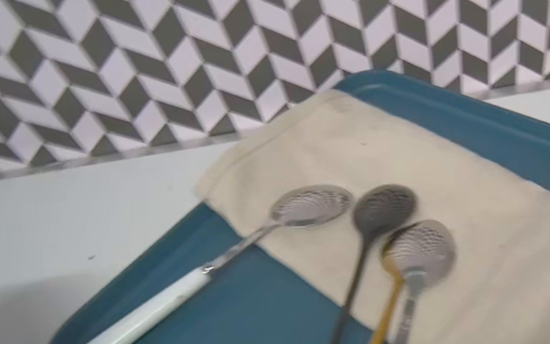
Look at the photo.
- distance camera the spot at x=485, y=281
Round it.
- roughly 0.26 metres
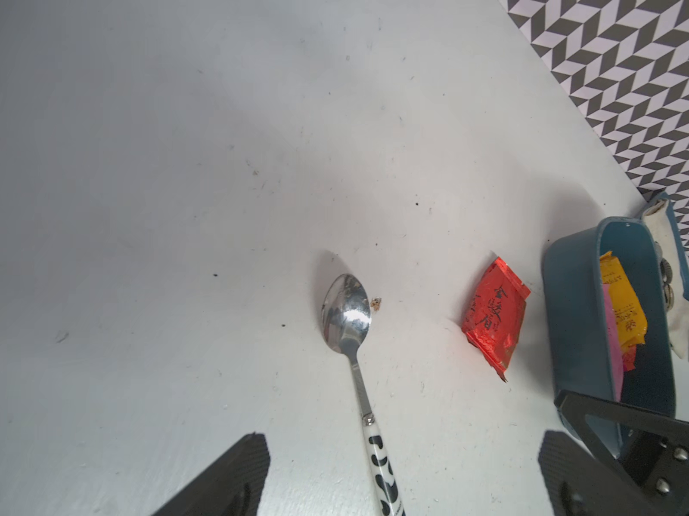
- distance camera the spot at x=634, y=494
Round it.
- roughly 0.05 metres
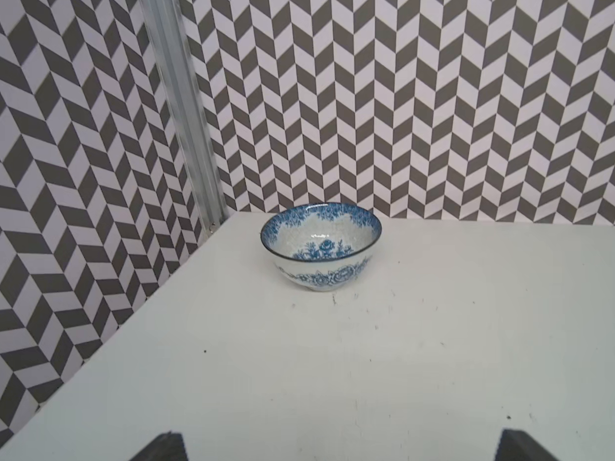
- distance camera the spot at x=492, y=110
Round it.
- roughly 0.42 metres
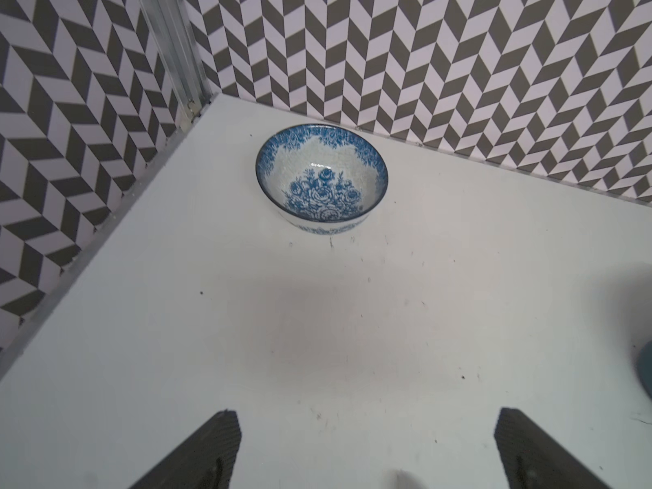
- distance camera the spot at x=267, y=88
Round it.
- roughly 0.43 metres
